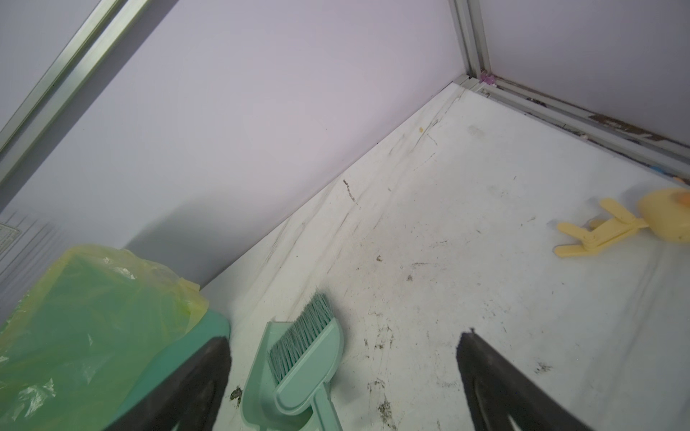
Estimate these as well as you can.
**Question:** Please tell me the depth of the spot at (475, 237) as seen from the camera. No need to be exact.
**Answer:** 30 centimeters

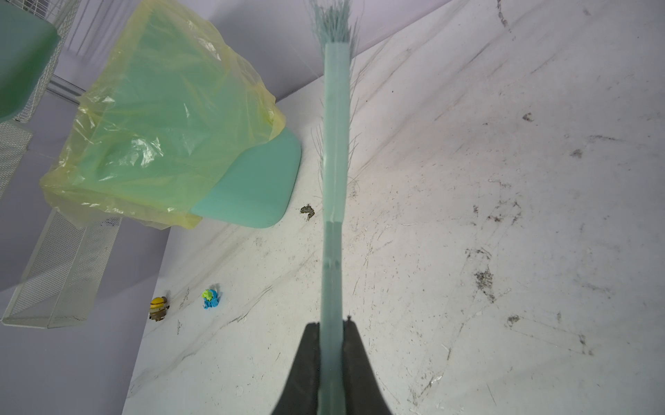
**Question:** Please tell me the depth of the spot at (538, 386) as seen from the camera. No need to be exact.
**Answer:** 19 centimeters

